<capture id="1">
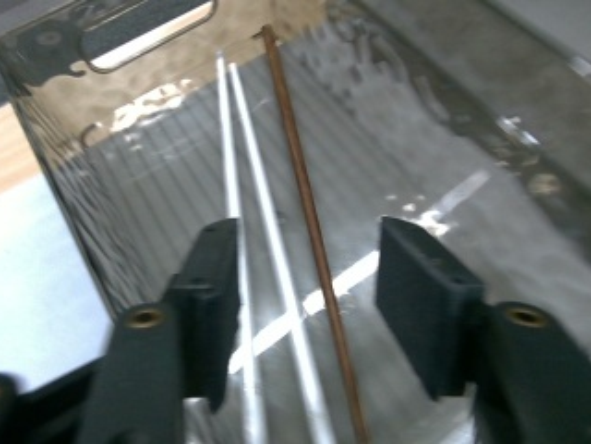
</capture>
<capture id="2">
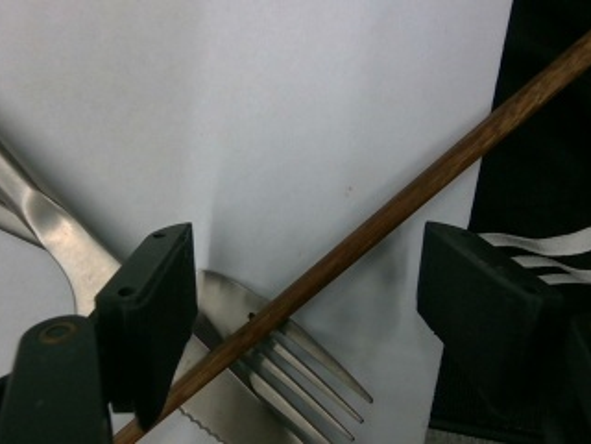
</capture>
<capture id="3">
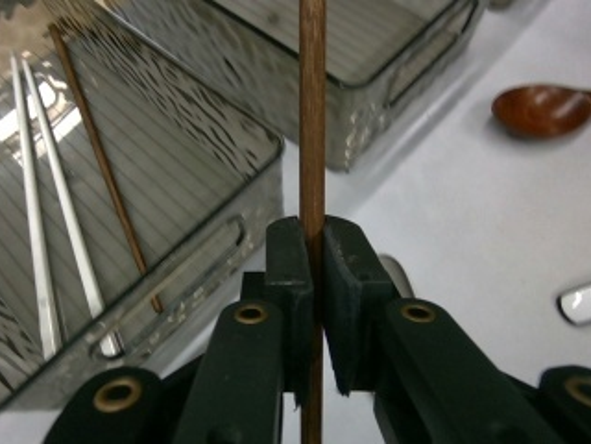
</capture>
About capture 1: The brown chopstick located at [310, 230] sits 214 mm from the camera.
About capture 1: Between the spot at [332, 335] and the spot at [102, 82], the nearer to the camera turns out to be the spot at [332, 335].
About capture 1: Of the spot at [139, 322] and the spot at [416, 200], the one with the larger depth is the spot at [416, 200].
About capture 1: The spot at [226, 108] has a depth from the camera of 252 mm.
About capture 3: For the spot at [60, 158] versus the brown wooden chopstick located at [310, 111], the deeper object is the spot at [60, 158].
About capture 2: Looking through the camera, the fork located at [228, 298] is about 117 mm away.
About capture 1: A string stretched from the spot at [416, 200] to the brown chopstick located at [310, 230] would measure 59 mm.
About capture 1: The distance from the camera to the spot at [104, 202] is 215 mm.
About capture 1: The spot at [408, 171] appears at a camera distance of 226 mm.
